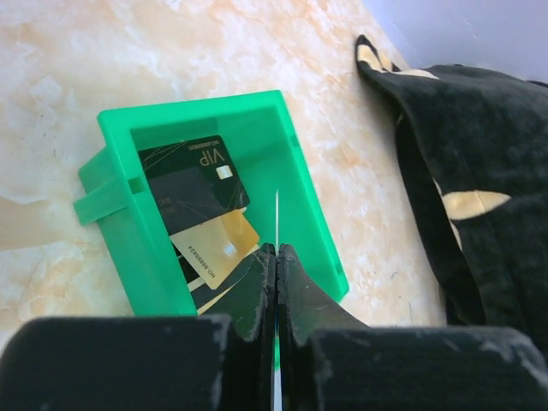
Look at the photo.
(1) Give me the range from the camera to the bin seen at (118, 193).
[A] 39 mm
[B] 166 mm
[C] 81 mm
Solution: B
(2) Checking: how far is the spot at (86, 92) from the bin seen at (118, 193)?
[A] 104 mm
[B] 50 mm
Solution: A
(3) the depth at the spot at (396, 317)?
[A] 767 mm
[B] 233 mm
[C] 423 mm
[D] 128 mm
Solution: C
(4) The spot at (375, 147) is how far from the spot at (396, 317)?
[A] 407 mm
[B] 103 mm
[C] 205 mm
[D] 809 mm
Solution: C
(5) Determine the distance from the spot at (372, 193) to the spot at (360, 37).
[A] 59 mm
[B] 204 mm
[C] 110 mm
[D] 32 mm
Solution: B
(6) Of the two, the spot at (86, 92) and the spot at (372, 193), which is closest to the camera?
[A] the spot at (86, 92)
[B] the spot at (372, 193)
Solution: A
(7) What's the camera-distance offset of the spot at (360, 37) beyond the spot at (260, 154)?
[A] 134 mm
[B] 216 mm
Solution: B
